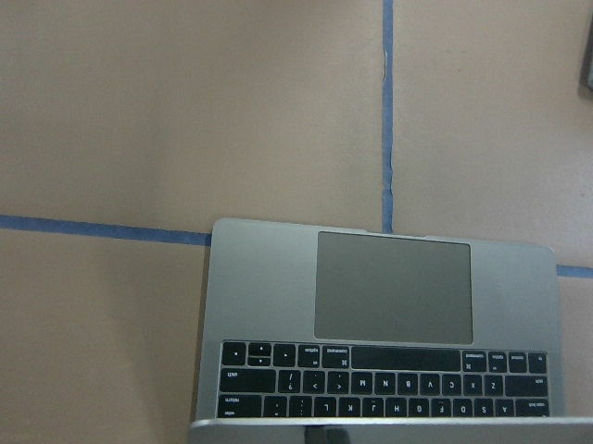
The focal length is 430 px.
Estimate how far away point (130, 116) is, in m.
0.35
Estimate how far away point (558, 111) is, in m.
0.43
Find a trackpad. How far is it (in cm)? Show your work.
Position in the image: (394, 287)
Opposite edges: (316, 285), (471, 291)
Apparent size = sqrt((471 - 316)**2 + (291 - 285)**2) = 155 px
Actual size ~ 13.6 cm
Distance from the camera = focal length * actual size / apparent size = 430 * 13.6 / 155 = 37.7 cm
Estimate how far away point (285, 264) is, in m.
0.34
